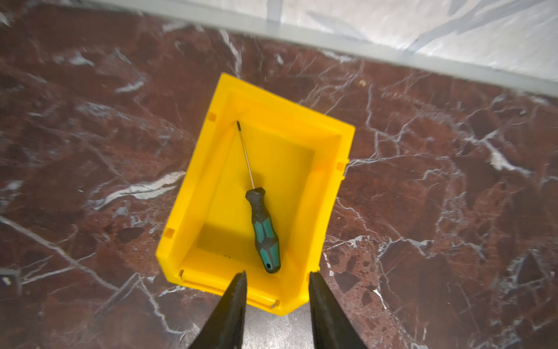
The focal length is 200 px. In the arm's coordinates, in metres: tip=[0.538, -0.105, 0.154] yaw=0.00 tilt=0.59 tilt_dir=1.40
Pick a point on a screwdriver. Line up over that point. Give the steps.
Screwdriver: pixel (266, 239)
Where the gripper would land: (264, 239)
Offset right in the image ≈ 0.002 m
Offset up in the image ≈ 0.000 m
Image right, in the arm's axes = (cos(yaw), sin(yaw)) = (cos(0.00), sin(0.00)) = (1.000, 0.000)
Image up, in the arm's axes = (-sin(yaw), cos(yaw)) = (0.000, 1.000)
Move = offset right × image right + offset up × image up = 0.002 × (1.000, 0.000) + 0.000 × (0.000, 1.000) = (0.002, 0.000) m
New position = tip + move = (0.538, -0.105) + (0.002, 0.000) = (0.540, -0.105) m
Length of the move = √(0.002² + 0.000²) = 0.002 m
Lined up before moving (within 0.02 m)? 0.002 < 0.02, so yes
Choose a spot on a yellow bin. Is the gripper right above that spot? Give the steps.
Yellow bin: pixel (208, 252)
Where the gripper would land: (264, 239)
Offset right in the image ≈ -0.061 m
Offset up in the image ≈ -0.016 m
Image right, in the arm's axes = (cos(yaw), sin(yaw)) = (cos(0.00), sin(0.00)) = (1.000, 0.000)
Image up, in the arm's axes = (-sin(yaw), cos(yaw)) = (0.000, 1.000)
Move = offset right × image right + offset up × image up = -0.061 × (1.000, 0.000) + (-0.016) × (0.000, 1.000) = (-0.061, -0.016) m
New position = tip + move = (0.538, -0.105) + (-0.061, -0.016) = (0.477, -0.121) m
Length of the move = √((-0.061)² + (-0.016)²) = 0.063 m
Lined up (within 0.02 m)? 0.063 ≥ 0.02, so no
